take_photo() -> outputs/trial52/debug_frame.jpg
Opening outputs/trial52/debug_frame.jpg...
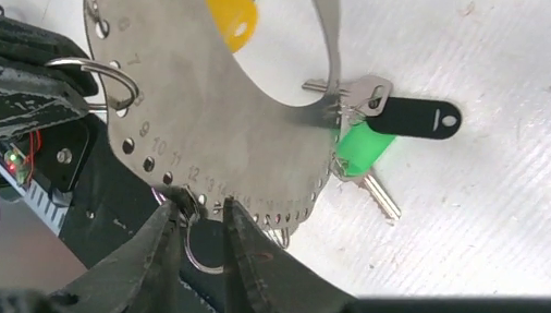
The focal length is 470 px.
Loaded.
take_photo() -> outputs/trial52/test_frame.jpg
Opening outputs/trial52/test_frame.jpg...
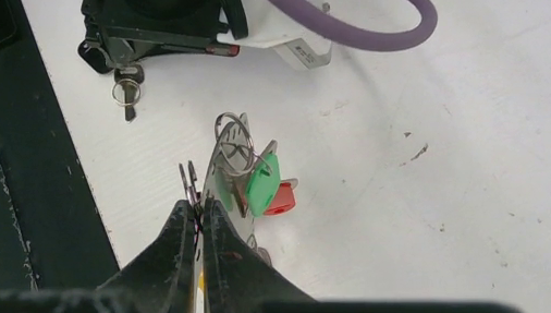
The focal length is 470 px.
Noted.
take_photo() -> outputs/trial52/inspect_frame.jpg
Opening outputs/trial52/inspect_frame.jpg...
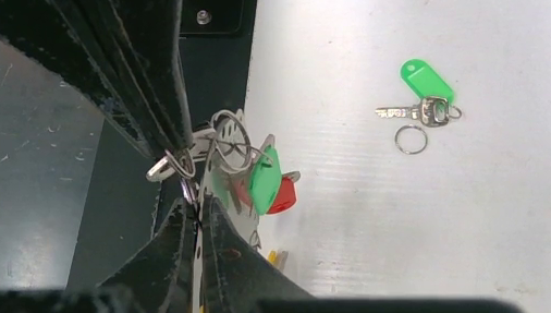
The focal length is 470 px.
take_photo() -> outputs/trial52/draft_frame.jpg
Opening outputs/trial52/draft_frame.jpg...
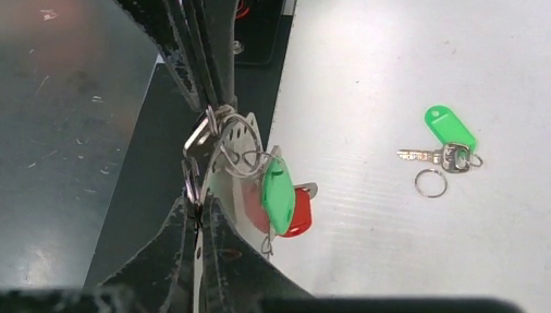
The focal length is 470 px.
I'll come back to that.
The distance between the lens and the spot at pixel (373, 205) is 38.8 cm.
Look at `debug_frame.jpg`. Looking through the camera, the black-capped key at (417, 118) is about 26.9 cm away.
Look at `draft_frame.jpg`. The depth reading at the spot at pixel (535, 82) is 42.0 cm.
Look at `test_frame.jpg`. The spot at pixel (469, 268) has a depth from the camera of 33.3 cm.
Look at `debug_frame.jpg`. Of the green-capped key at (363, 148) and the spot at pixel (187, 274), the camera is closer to the green-capped key at (363, 148).
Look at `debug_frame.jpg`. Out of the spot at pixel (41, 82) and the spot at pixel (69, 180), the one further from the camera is the spot at pixel (69, 180).
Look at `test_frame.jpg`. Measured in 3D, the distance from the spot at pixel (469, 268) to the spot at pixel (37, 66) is 37.8 cm.
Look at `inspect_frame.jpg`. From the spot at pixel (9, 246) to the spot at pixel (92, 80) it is 37.4 cm.
